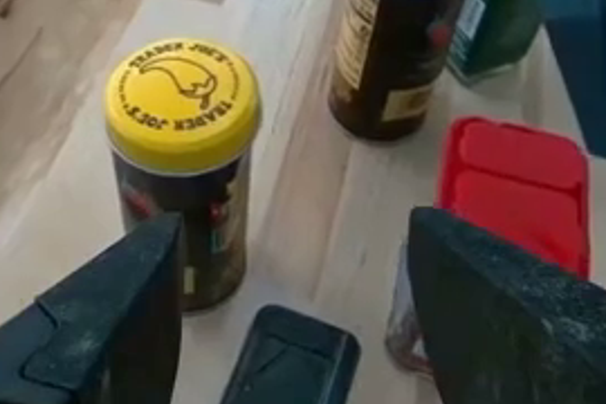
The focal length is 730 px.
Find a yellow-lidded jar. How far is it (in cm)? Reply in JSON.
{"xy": [180, 99], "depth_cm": 22.0}
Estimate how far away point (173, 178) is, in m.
0.22
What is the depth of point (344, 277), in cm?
30.5
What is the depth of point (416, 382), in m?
0.28
